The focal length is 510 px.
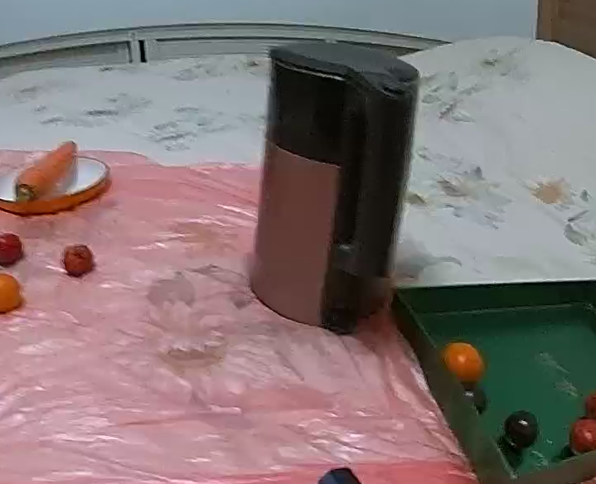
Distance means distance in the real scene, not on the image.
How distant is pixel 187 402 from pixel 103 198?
392mm

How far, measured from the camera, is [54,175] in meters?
0.643

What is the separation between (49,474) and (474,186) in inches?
29.06

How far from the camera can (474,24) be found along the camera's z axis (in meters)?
2.164

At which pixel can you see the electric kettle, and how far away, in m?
[333, 195], 0.420 m

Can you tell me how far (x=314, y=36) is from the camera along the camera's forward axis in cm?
210.9

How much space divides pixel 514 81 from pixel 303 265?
2.845ft

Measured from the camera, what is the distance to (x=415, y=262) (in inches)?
22.48

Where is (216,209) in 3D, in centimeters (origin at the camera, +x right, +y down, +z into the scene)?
(-9.8, -4.0, 62.2)

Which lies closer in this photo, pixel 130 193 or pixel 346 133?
pixel 346 133

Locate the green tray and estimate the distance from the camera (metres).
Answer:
(565, 298), 0.542 metres

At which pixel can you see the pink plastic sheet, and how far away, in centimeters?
[118, 410], 32.1 centimeters

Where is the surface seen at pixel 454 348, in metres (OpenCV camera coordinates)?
(0.131, 0.079, 0.398)

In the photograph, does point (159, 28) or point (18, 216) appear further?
point (159, 28)

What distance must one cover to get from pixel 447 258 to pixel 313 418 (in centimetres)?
30.9

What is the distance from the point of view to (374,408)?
1.172ft

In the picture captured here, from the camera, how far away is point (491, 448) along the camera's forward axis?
0.308 meters

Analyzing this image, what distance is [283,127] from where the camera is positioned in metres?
0.421

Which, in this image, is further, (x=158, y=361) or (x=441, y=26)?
(x=441, y=26)

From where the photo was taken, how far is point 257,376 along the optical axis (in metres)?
0.380
